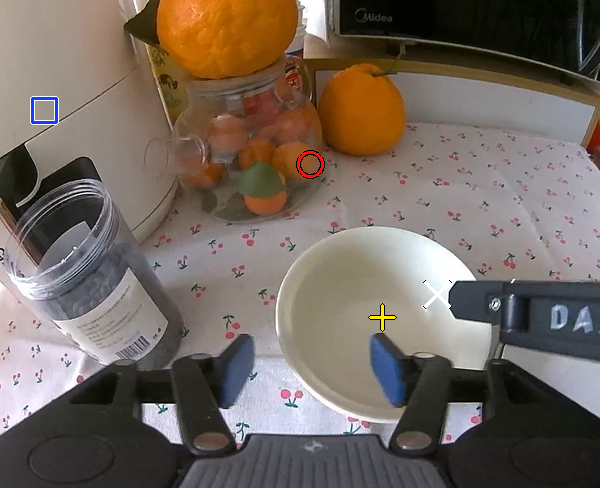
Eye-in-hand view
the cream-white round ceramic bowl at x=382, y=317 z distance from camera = 22 centimeters
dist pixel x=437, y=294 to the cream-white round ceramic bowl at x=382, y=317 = 4 centimeters
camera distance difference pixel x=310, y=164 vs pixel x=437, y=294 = 10 centimeters
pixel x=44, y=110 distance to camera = 16 centimeters
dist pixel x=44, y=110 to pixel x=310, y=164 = 23 centimeters
